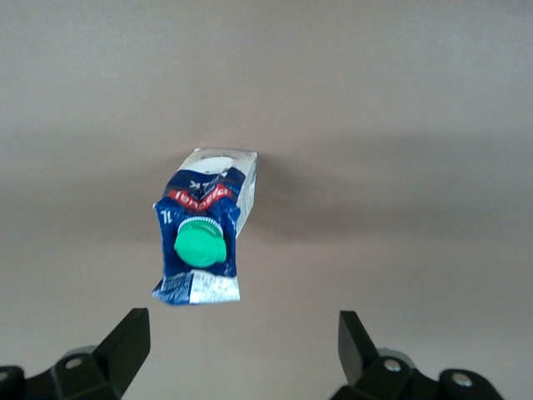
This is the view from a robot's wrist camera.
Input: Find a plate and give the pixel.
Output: Not in this picture
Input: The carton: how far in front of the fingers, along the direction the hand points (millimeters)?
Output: 47 mm
